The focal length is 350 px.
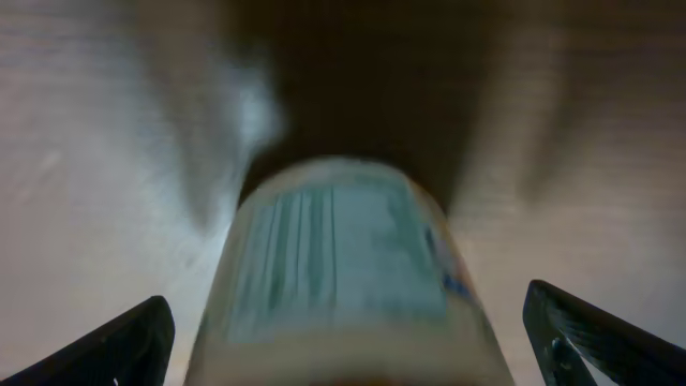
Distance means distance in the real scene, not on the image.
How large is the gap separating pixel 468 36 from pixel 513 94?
0.02 m

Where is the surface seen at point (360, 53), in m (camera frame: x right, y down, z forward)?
(0.005, -0.032, 0.080)

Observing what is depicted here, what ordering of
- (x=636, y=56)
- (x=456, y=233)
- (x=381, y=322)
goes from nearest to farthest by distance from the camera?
(x=381, y=322) < (x=636, y=56) < (x=456, y=233)

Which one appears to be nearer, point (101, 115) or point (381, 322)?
point (381, 322)

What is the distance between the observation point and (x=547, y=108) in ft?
0.30

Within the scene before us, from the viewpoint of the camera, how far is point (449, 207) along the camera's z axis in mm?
110

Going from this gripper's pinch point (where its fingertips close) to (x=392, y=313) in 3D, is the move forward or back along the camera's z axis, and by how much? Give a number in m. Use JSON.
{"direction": "back", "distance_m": 0.033}

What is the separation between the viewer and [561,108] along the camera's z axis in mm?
91

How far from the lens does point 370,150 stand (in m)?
0.10

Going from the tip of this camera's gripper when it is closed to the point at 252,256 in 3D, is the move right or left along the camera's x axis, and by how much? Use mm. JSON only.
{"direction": "left", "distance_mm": 19}

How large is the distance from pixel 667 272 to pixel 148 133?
0.622ft

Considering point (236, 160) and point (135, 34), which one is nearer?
point (135, 34)

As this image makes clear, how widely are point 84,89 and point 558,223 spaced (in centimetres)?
14.3

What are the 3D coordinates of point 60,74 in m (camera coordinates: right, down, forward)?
(-0.064, -0.027, 0.079)

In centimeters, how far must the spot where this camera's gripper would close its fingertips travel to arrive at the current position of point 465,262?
5.6

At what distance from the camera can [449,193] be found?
0.11 m

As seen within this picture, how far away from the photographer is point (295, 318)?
6.1 centimetres

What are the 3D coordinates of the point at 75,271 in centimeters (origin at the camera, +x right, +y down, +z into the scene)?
(-9.3, 2.8, 12.1)

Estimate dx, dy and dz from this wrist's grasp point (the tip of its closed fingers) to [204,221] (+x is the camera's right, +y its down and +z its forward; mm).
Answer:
(-42, -25, 14)

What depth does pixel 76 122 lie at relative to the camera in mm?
87

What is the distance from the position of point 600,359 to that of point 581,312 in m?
0.01

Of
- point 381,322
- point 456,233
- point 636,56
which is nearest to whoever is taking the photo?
point 381,322

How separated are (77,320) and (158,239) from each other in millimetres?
63

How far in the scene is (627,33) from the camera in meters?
0.08

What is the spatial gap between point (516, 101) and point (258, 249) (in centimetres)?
7.4

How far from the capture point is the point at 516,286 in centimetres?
13.6
